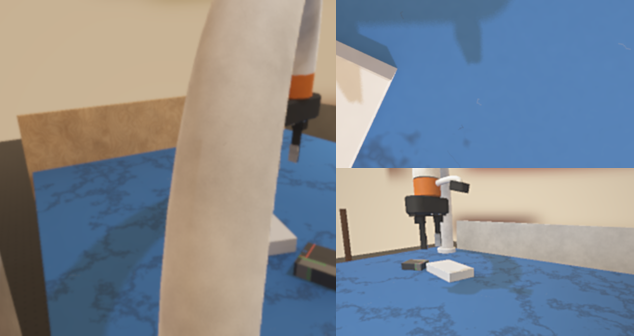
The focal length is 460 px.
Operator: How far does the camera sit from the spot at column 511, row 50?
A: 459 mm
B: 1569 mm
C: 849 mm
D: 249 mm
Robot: D: 249 mm
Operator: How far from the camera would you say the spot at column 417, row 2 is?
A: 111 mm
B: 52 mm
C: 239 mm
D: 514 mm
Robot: C: 239 mm
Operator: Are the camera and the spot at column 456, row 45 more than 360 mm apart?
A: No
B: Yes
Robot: A: No
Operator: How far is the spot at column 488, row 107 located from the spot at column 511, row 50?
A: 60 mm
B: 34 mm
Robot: B: 34 mm
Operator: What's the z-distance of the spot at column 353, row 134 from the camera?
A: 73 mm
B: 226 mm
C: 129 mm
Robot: B: 226 mm
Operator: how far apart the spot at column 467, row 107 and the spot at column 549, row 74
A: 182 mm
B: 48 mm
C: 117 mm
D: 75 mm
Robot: B: 48 mm
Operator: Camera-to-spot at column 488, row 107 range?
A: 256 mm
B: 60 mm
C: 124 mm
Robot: A: 256 mm
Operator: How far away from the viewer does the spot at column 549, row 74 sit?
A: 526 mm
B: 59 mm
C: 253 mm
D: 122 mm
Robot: C: 253 mm
